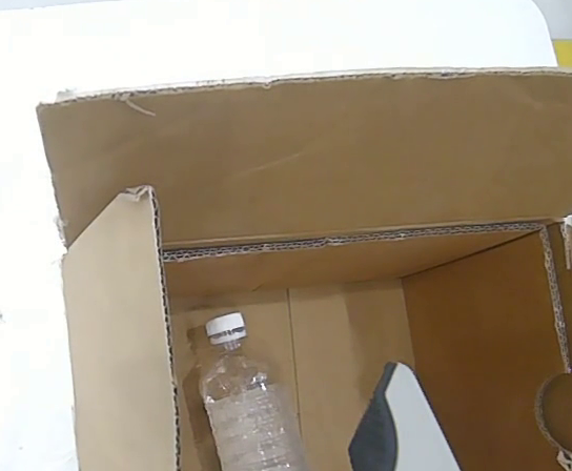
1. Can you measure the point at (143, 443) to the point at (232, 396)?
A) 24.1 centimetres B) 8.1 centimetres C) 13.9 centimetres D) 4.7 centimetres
A)
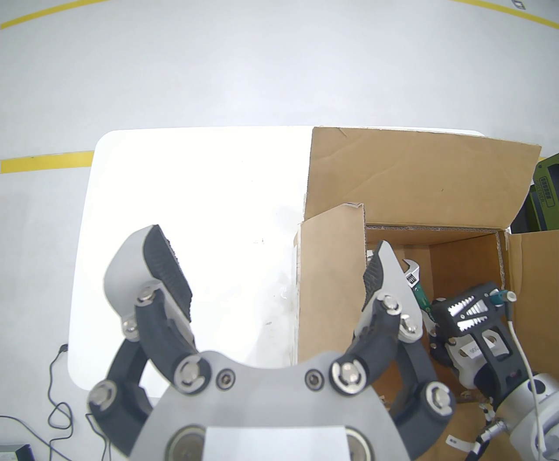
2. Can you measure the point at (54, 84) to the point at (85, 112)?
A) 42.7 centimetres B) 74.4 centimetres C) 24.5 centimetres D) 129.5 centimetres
A)
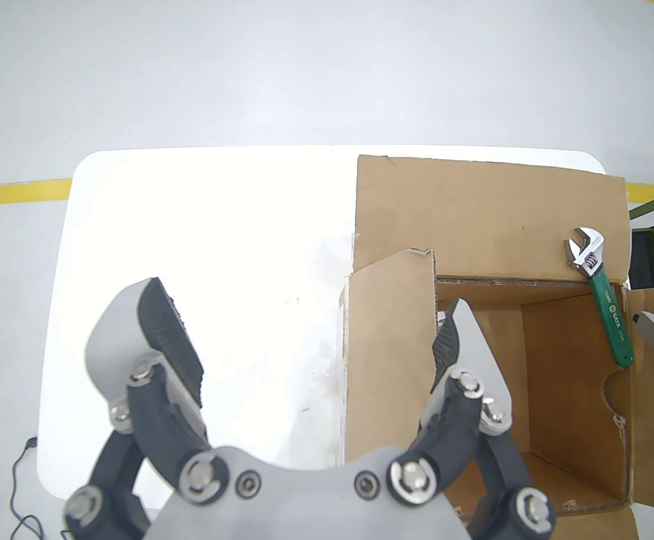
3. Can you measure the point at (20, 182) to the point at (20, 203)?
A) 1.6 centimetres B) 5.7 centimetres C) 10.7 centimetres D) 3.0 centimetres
C)
